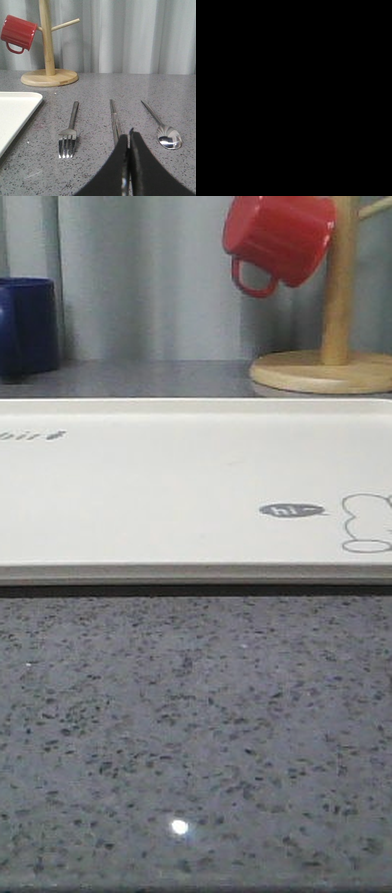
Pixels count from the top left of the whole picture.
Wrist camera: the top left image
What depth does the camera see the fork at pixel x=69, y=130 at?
30.4 centimeters
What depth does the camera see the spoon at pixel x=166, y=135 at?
30.9 centimeters
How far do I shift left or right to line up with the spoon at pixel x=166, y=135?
right by 5.7 centimeters
